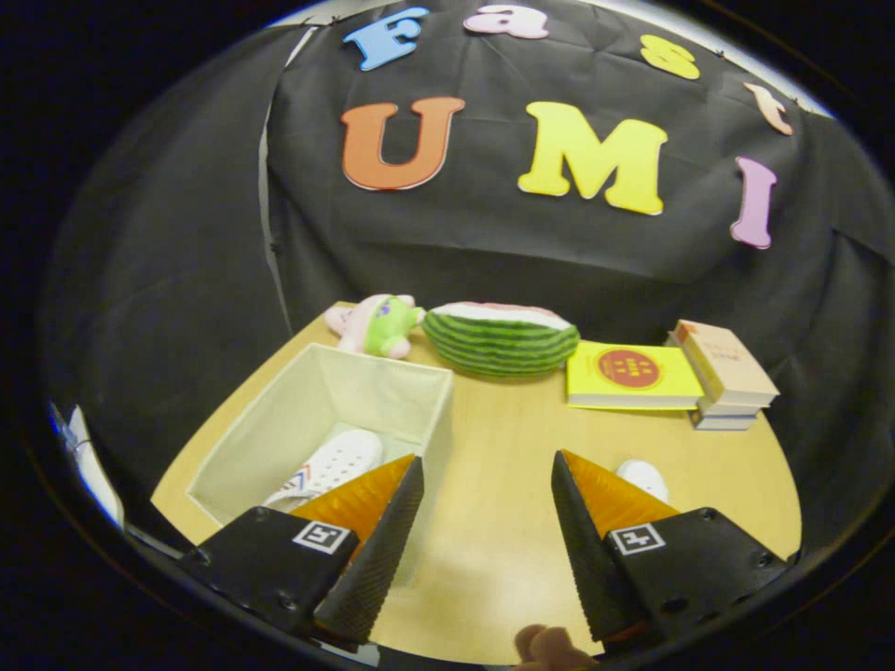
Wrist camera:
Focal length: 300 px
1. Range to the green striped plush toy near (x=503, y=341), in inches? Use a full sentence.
The green striped plush toy near (x=503, y=341) lies at roughly 19.6 in from the camera.
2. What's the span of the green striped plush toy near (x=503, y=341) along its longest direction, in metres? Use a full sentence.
End to end, the green striped plush toy near (x=503, y=341) spans about 0.279 m.
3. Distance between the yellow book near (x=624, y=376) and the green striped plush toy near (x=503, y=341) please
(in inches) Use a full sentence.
From the yellow book near (x=624, y=376) to the green striped plush toy near (x=503, y=341) it is 9.9 in.
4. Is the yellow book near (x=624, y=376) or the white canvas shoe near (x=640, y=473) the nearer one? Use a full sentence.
Looking at the yellow book near (x=624, y=376) and the white canvas shoe near (x=640, y=473), the camera sits closer to the white canvas shoe.
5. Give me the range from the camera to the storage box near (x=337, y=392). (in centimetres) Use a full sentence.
Along the camera's viewing axis, the storage box near (x=337, y=392) is 36.6 cm out.
